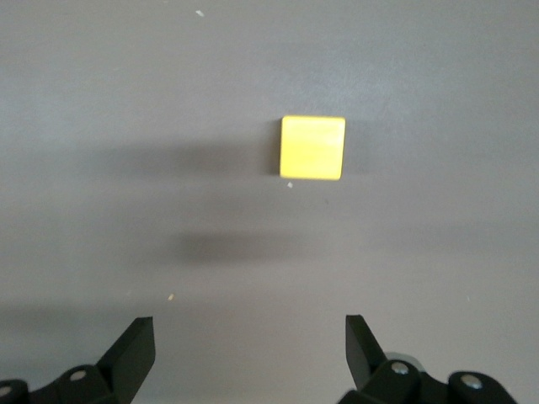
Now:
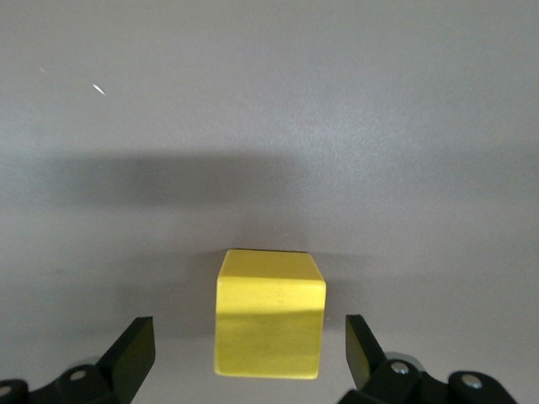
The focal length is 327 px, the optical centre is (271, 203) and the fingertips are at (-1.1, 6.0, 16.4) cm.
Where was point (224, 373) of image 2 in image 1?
[286, 174]
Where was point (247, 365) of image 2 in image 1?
[298, 169]
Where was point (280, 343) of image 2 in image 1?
[317, 156]
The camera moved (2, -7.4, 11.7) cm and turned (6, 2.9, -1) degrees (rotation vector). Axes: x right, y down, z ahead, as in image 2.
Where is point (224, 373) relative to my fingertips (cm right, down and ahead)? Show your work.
In image 1: (286, 174)
Lens distortion: small
Without the rotation = (286, 174) rotated by (-6, -2.9, 1) degrees = (270, 208)
Disparity in y = 208 − 373 = -165 px
Pixels from centre = 208 − 203 = 5 px
Depth = (focal length × move down − pixels from centre × move ahead) / disparity = (327 × (-7.4) − 5 × 11.7) / (-165) = (-2419.8 − 58.5) / (-165) = -2478.3 / (-165) = 15.0 cm
Right of the camera = (x − centre x) × depth / focal length = (224 − 271) × 15.0 / 327 = -2.2 cm
Down from the camera = (y − centre y) × depth / focal length = (373 − 203) × 15.0 / 327 = 7.8 cm
From the fingertips = (right, down, depth) − fingertips = (-2.2, 7.8, 15.0) − (-1.1, 6.0, 16.4) = (-1.1, 1.8, -1.4) cm
If I closed now, would that point be between the fingertips? maybe
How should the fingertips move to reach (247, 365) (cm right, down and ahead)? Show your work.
In image 1: (298, 169)
Lens distortion: small
Without the rotation = (298, 169) rotated by (-6, -2.9, 1) degrees = (282, 204)
Disparity in y = 204 − 365 = -161 px
Pixels from centre = 204 − 203 = 1 px
Depth = (focal length × move down − pixels from centre × move ahead) / disparity = (327 × (-7.4) − 1 × 11.7) / (-161) = (-2419.8 − 11.7) / (-161) = -2431.5 / (-161) = 15.1 cm
Right of the camera = (x − centre x) × depth / focal length = (247 − 271) × 15.1 / 327 = -1.1 cm
Down from the camera = (y − centre y) × depth / focal length = (365 − 203) × 15.1 / 327 = 7.5 cm
From the fingertips = (right, down, depth) − fingertips = (-1.1, 7.5, 15.1) − (-1.1, 6.0, 16.4) = (0.0, 1.5, -1.3) cm
If I closed now, would that point be between the fingertips? maybe
